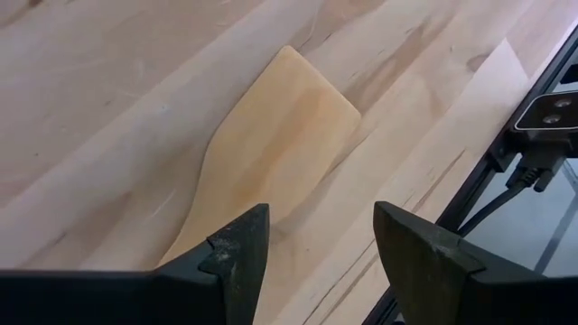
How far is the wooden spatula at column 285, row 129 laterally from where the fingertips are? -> 1.3 cm left to line up with the wooden spatula at column 285, row 129.
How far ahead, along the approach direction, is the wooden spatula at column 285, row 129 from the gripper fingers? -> Roughly 6.6 cm.
